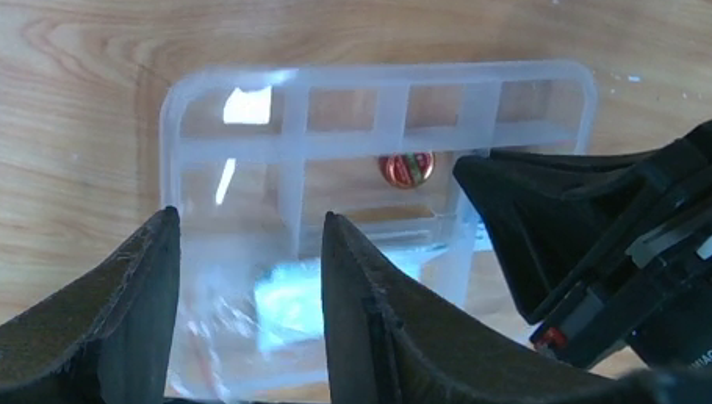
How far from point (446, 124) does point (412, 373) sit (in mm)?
273

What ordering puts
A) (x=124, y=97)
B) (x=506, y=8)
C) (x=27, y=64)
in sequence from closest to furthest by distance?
(x=27, y=64), (x=124, y=97), (x=506, y=8)

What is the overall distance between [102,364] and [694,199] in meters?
0.20

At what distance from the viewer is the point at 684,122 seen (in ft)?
1.31

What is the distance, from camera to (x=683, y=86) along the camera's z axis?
0.39 meters

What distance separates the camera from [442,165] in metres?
0.34

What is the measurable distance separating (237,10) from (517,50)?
0.14 metres

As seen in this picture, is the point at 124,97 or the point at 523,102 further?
the point at 523,102

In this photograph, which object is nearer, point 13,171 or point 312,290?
point 13,171

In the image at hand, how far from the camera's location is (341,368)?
11.3cm

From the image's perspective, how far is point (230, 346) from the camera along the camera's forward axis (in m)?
0.34

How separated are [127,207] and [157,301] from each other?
7.65 inches

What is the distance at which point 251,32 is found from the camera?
0.28 metres

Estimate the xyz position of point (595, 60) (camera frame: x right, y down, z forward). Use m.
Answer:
(0.119, -0.072, 0.357)

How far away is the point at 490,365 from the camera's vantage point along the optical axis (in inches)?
2.91

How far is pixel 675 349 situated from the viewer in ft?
0.78

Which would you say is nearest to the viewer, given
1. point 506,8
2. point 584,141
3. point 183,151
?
point 183,151

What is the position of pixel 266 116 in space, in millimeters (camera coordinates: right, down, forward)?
(-40, -38, 297)

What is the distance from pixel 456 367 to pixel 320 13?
0.24 metres

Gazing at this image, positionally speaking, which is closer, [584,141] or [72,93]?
[72,93]

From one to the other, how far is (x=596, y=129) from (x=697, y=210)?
159mm

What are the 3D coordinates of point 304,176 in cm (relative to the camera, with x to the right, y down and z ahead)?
(-2.5, -1.2, 31.8)

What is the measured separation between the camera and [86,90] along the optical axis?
10.26 inches
